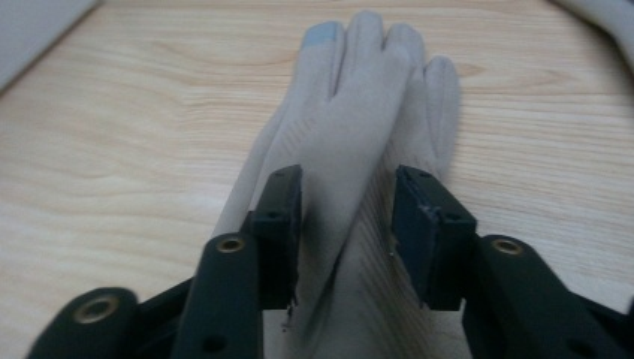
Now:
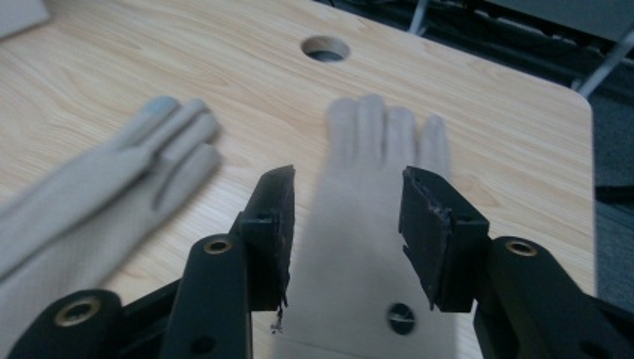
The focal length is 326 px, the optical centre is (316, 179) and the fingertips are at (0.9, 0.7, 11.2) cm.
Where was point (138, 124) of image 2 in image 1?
[320, 61]
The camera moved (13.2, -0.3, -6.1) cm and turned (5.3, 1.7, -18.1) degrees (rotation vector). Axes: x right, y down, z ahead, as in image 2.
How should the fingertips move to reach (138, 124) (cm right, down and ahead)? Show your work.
Same point in image 1: (320, 61)
Lens distortion: small
With the camera's turn undone = (320, 61) rotated by (-5.3, -1.7, 18.1) degrees = (341, 99)
Parallax in x = 341 - 138 = 203 px
Pixels from centre = 341 - 316 = 25 px
Depth = (focal length * move right - pixels from centre * move ahead) / parallax = (326 * 13.2 - 25 * (-6.1)) / 203 = (4303.2 - (-152.5)) / 203 = 4455.7 / 203 = 21.9 cm
Right of the camera = (x - centre x) * depth / focal length = (138 - 316) * 21.9 / 326 = -12.0 cm
Down from the camera = (y - centre y) * depth / focal length = (124 - 179) * 21.9 / 326 = -3.7 cm
From the fingertips = (right, down, depth) - fingertips = (-12.0, -3.7, 21.9) - (0.9, 0.7, 11.2) = (-12.9, -4.4, 10.7) cm
If I closed now, would that point be between the fingertips? no
